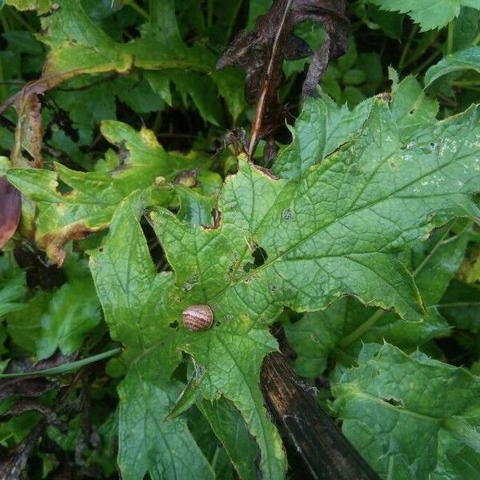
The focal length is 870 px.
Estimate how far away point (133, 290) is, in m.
0.785
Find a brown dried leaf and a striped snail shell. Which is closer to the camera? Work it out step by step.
Brown dried leaf: pixel (28, 132), depth ~ 85.3 cm
Striped snail shell: pixel (198, 317), depth ~ 75.7 cm
Comparison: 75.7 < 85.3
Answer: striped snail shell
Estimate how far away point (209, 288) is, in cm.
76.6
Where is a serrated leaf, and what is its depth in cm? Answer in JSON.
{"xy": [96, 188], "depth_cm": 83.4}
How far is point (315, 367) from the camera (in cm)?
87.0
